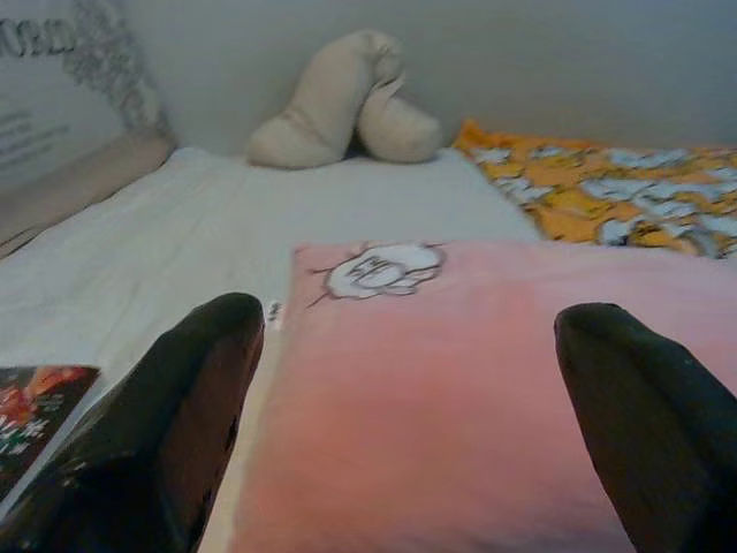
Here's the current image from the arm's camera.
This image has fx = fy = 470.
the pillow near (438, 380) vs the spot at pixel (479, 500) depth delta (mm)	34
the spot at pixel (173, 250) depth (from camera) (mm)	718
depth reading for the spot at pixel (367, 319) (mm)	296
